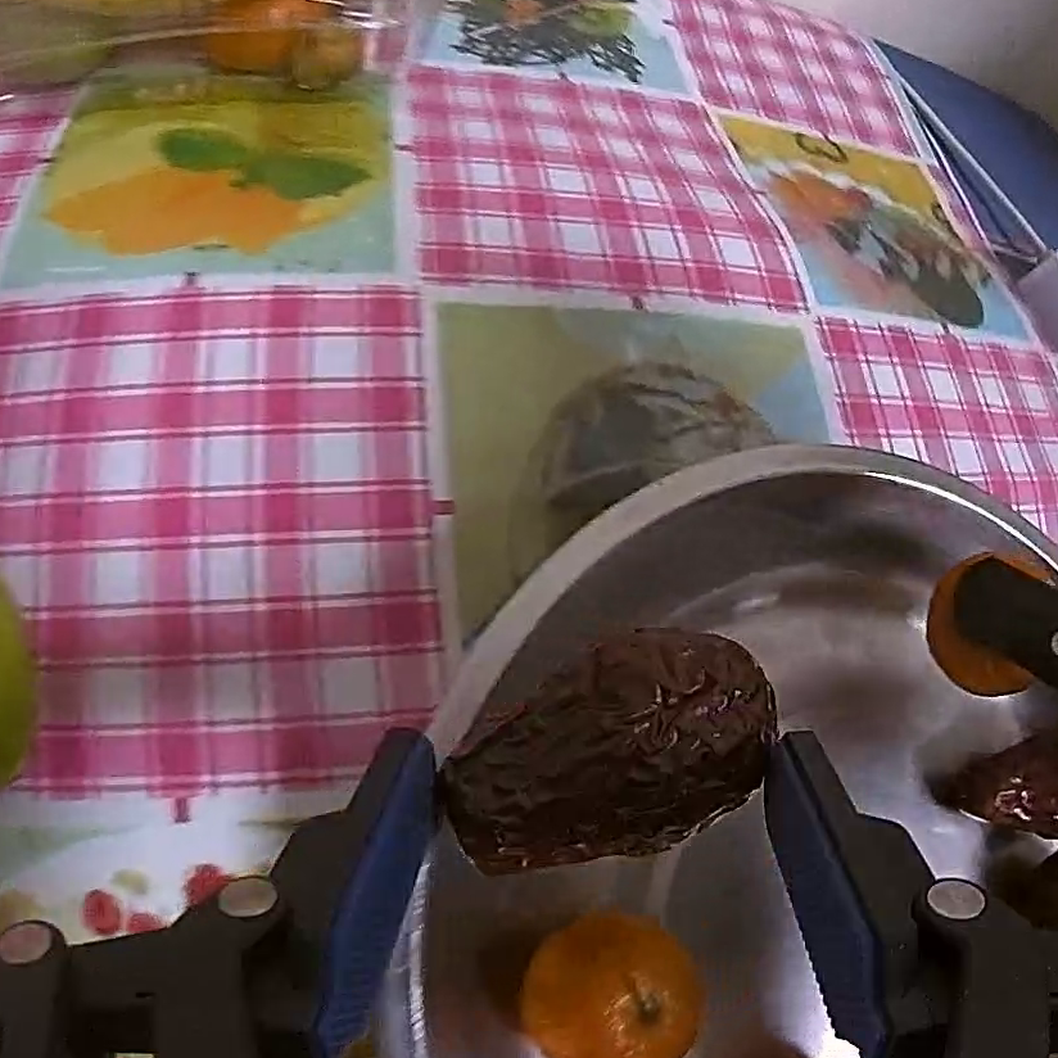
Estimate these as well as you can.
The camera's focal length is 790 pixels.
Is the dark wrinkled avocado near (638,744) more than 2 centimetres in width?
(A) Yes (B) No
A
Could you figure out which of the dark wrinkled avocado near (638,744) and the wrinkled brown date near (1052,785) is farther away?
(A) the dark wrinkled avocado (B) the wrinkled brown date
B
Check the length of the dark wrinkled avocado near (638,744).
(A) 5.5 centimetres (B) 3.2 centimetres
A
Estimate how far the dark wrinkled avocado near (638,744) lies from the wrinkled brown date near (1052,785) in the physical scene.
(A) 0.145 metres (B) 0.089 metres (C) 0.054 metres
A
